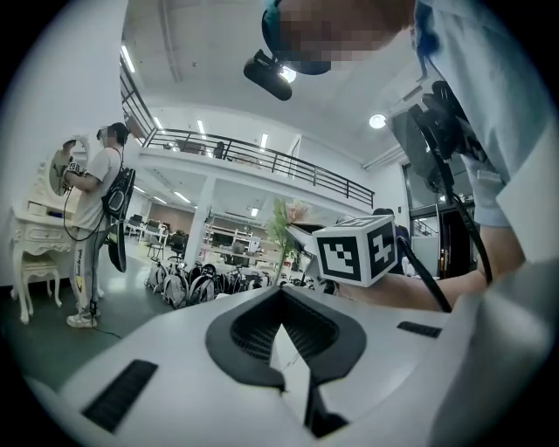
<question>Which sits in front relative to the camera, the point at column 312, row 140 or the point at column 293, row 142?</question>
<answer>point at column 312, row 140</answer>
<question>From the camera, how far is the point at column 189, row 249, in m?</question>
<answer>2.39</answer>
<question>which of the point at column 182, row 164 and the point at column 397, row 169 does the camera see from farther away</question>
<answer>point at column 397, row 169</answer>
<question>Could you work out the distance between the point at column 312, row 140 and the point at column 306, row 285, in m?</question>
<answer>4.42</answer>
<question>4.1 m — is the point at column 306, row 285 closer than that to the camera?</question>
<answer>yep</answer>
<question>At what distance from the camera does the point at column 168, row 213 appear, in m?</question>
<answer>5.76</answer>
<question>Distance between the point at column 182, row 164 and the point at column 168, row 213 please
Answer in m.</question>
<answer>4.86</answer>
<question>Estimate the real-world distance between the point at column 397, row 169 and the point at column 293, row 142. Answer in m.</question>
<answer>3.89</answer>
